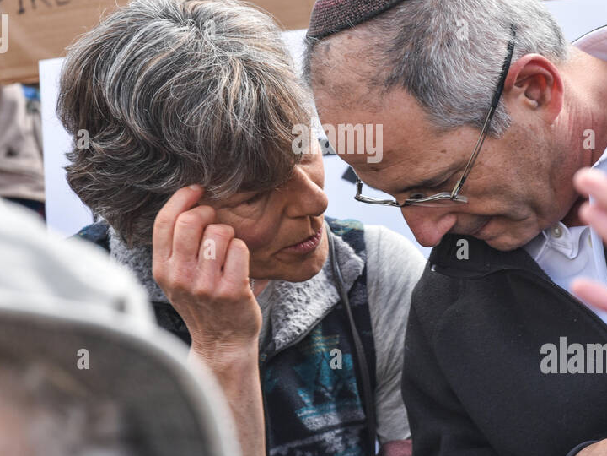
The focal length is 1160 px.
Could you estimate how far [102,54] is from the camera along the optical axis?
7.72 ft

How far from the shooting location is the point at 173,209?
7.58 ft

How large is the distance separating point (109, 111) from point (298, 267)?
50cm

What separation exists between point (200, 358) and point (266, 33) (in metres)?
0.68

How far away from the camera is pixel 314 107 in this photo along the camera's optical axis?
2383 mm

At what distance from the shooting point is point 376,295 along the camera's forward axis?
2528 millimetres

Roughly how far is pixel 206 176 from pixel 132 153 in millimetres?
160

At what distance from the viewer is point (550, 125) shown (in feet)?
6.92

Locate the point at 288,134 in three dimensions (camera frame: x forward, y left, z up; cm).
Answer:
(232, 3, 19)

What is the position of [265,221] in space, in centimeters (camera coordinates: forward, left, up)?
(240, 8, 1)

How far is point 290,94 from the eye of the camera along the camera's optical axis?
2.34 metres

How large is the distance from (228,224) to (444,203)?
488mm

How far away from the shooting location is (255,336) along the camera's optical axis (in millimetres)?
2323

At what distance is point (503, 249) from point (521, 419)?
1.01 feet

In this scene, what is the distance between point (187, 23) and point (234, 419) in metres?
0.80

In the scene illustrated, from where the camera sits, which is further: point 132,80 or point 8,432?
point 132,80

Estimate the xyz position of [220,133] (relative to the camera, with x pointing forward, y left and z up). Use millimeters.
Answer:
(2268, 162, 183)

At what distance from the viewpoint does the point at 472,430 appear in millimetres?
2203

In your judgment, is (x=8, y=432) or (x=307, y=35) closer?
(x=8, y=432)

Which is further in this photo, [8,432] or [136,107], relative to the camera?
[136,107]

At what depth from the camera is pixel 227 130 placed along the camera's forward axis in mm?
2267
